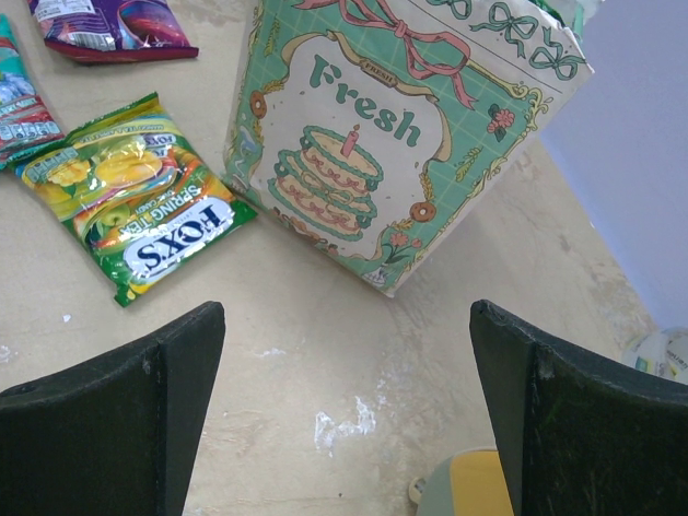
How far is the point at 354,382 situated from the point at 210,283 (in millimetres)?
158

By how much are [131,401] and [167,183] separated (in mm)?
323

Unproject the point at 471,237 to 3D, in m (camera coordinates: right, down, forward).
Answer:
(0.150, -0.023, 0.501)

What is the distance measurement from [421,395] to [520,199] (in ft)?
0.965

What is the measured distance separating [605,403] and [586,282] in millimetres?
537

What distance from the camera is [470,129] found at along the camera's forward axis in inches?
10.61

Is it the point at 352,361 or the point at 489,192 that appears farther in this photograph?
the point at 489,192

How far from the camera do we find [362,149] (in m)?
0.309

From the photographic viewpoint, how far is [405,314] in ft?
1.425

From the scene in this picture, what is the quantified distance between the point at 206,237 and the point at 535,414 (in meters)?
0.324

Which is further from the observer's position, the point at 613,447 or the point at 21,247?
the point at 21,247

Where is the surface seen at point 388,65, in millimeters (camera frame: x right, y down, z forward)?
(27, -118, 262)

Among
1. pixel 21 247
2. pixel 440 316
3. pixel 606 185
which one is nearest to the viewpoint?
pixel 21 247

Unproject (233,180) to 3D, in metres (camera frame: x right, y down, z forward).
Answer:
(-0.101, -0.070, 0.394)

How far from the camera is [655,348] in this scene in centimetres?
48.4

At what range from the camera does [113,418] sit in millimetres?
80

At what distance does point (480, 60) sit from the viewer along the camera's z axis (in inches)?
9.45

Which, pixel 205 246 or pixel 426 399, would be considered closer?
pixel 205 246

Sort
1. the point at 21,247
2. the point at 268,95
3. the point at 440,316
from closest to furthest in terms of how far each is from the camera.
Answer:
the point at 268,95 < the point at 21,247 < the point at 440,316

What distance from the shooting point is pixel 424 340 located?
0.431 metres

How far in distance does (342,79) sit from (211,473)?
305 mm

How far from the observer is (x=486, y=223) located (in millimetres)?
516

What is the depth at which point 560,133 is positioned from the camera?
1.962 ft
